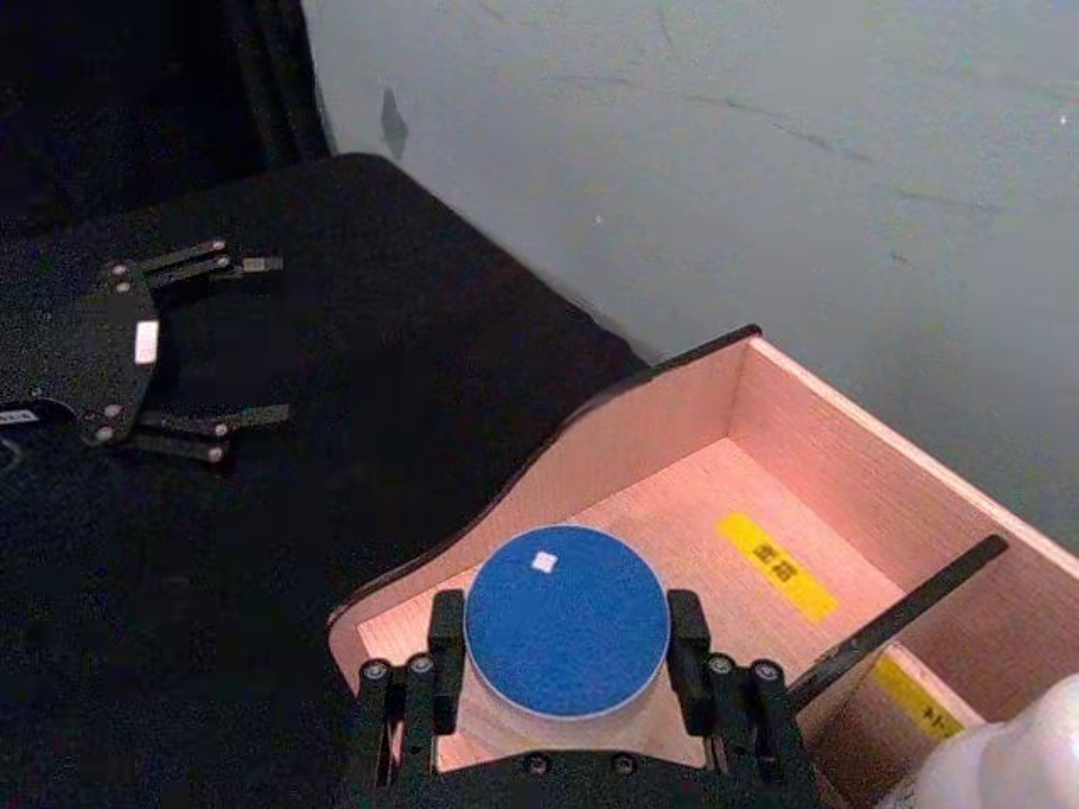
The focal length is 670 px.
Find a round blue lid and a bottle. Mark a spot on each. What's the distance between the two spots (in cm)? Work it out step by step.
Round blue lid: pixel (567, 622), depth ≈ 15.1 cm
Bottle: pixel (1020, 762), depth ≈ 10.5 cm
Offset in the image plane ≈ 7.0 cm
Depth offset = 15.1 − 10.5 = 4.6 cm
Total distance = √(offset in the image plane² + depth offset²) = √(7.0² + 4.6²) = 8.4 cm
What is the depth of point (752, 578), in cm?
24.0
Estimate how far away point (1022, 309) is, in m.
0.247
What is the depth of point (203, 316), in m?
0.525
